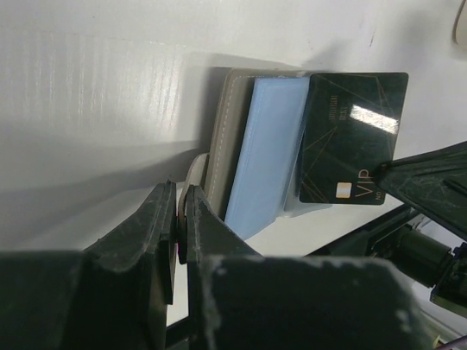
Query: What is the forward (approach-axis) distance from the jaw tips to the black credit card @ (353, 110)? (in cm)
Result: 6.3
Query: Are you pointing at the black credit card closely enough that the miss is under 4 centimeters?
Result: no
